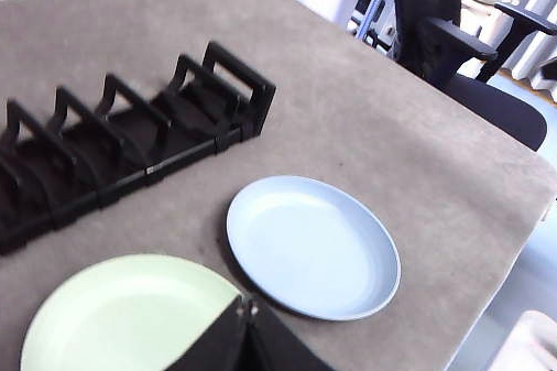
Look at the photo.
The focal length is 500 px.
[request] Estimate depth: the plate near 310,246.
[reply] around 56.7 cm
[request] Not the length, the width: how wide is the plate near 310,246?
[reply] around 20.0 cm
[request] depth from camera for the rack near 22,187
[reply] around 42.8 cm
